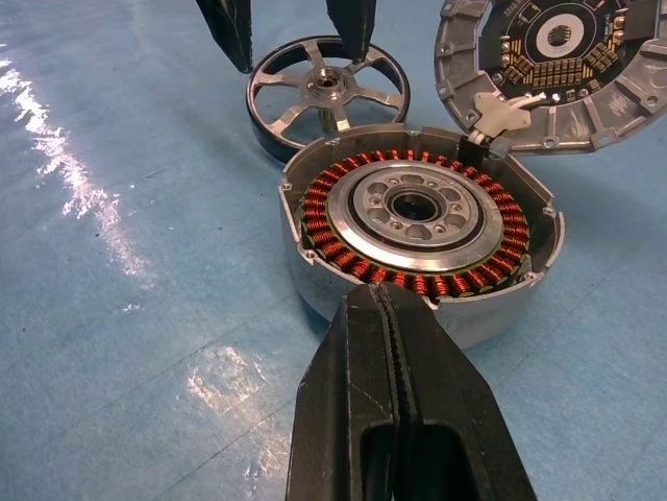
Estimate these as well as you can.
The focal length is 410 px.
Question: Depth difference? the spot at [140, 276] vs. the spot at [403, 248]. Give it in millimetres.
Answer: roughly 27 mm

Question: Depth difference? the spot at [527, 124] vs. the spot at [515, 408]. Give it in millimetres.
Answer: roughly 31 mm

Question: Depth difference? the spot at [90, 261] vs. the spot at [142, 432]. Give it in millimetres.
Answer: roughly 46 mm

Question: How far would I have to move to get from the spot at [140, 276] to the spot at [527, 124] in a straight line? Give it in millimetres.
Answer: roughly 163 mm

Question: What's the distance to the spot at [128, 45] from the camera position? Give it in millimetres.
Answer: roughly 325 mm

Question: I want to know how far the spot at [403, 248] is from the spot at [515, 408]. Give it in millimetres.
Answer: roughly 61 mm

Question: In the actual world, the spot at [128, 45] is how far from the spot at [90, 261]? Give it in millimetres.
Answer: roughly 239 mm

